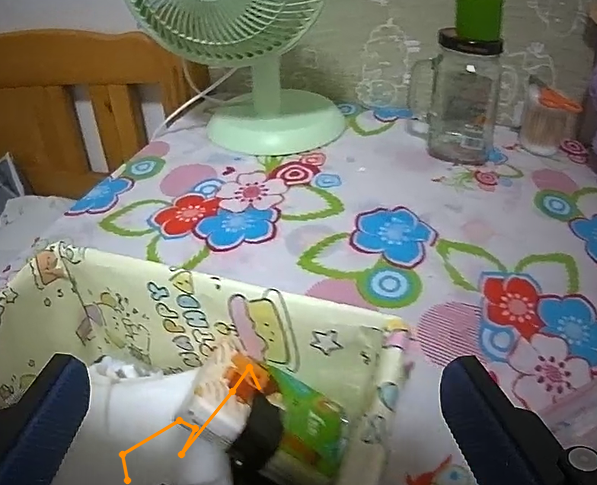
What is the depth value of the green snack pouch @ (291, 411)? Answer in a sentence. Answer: I'd say 7.9 in.
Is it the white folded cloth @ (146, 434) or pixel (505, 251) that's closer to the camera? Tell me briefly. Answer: Closer: the white folded cloth @ (146, 434)
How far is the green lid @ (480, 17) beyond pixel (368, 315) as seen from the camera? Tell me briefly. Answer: Around 8.4 in deeper.
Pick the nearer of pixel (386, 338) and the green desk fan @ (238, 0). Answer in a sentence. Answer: I'd say pixel (386, 338).
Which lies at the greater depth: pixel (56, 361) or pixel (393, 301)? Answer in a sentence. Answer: Pixel (393, 301) is farther.
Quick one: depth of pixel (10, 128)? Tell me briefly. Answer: 33.8 in, roughly.
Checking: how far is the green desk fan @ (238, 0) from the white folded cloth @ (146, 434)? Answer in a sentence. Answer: My estimate is 14.4 in.
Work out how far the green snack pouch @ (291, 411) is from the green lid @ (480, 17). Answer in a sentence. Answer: That's roughly 16.2 in.
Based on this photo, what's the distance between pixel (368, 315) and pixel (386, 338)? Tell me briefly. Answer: ~0.5 in
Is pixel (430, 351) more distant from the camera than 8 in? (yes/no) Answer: yes
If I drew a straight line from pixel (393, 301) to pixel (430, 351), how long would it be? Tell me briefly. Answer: Estimated: 2.0 in.
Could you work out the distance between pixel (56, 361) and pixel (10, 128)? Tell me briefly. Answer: Somewhere around 38.7 in.
